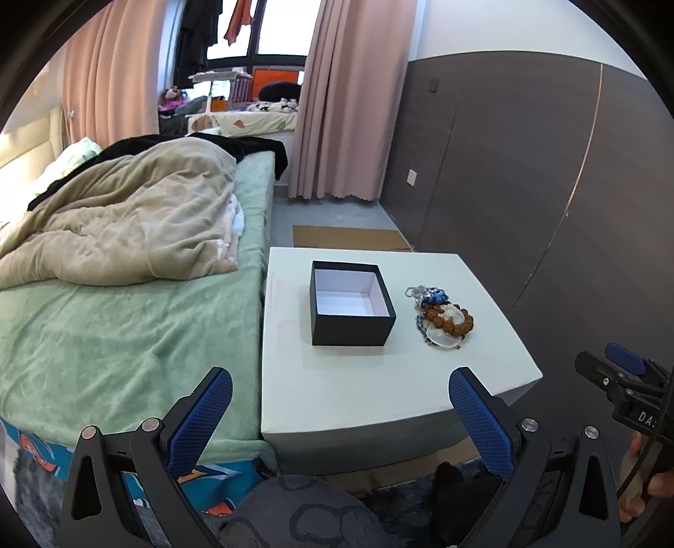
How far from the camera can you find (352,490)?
0.540 m

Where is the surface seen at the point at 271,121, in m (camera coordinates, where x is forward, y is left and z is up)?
(1.470, 0.474, 1.194)

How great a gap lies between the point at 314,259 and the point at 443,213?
0.956 m

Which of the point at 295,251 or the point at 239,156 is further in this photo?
the point at 239,156

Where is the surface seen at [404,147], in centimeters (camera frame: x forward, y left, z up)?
(153.3, -44.3, 99.6)

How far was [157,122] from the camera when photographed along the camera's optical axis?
1.188 metres

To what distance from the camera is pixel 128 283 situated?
358mm

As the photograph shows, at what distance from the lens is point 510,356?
37.2cm

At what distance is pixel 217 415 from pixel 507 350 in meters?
0.456

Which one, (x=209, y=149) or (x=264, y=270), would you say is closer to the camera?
(x=264, y=270)

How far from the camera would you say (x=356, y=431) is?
27.9cm

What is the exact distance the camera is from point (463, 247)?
107.0 centimetres

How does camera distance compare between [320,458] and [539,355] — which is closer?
[320,458]

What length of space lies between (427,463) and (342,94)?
1956 millimetres

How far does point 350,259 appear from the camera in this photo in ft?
1.734

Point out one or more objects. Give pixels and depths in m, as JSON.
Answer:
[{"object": "low white square table", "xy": [380, 392], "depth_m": 0.308}]

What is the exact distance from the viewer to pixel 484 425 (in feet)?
0.235

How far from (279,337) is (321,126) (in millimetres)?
1607
